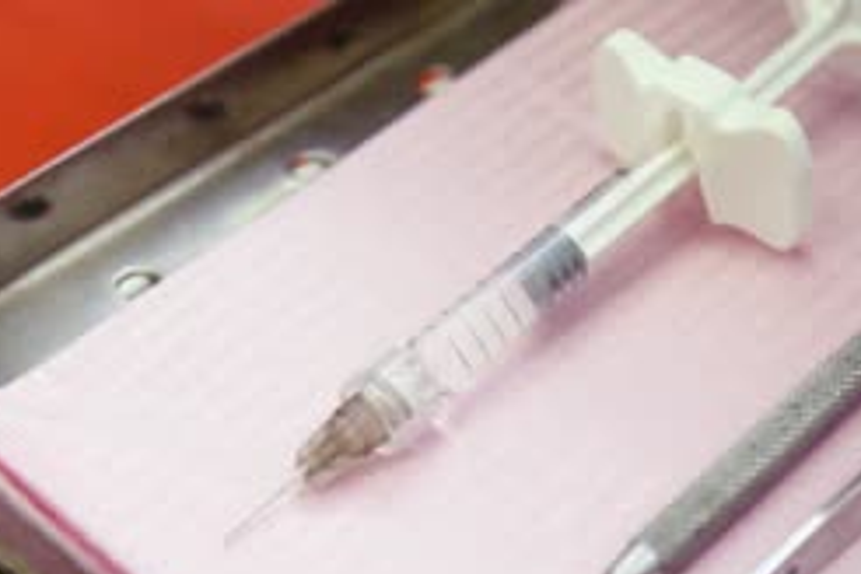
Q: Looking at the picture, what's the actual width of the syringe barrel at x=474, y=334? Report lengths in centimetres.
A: 1 cm, roughly.
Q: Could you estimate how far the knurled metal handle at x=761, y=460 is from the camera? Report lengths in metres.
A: Roughly 0.32 m.
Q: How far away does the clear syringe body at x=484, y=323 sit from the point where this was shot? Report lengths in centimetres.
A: The camera is 34 cm from the clear syringe body at x=484, y=323.
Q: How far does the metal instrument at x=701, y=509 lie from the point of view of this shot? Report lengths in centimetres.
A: Approximately 32 cm.
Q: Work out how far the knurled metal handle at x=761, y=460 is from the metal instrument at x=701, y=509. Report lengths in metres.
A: It comes to 0.01 m.
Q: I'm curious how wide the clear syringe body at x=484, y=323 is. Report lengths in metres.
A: Maybe 0.01 m.
